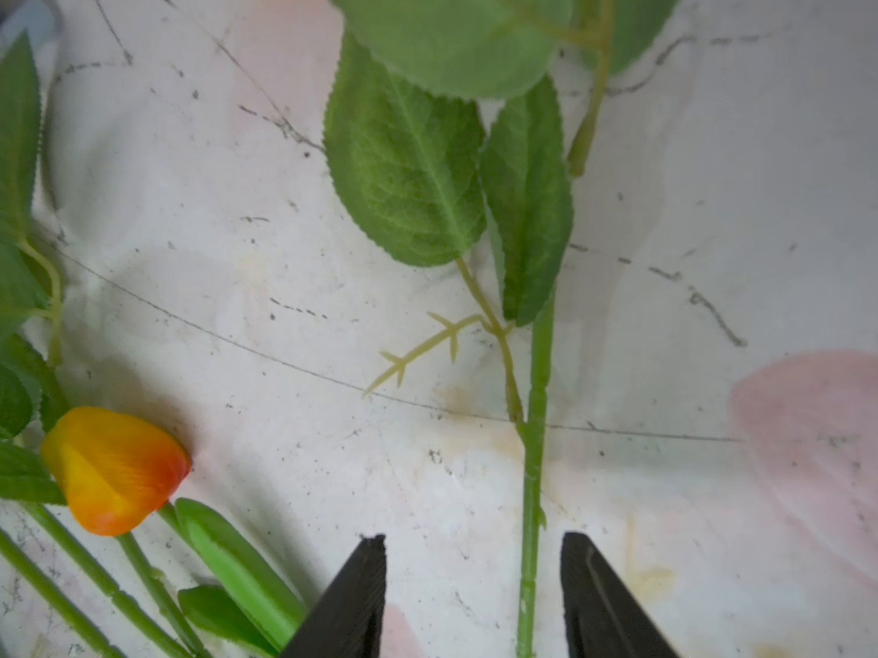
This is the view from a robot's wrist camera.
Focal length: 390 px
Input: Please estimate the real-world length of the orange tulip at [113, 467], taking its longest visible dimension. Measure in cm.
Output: 4.4
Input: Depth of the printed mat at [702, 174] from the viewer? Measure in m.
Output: 0.091
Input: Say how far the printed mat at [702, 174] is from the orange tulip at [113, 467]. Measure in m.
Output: 0.196
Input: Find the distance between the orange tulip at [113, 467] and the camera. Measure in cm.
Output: 13.3
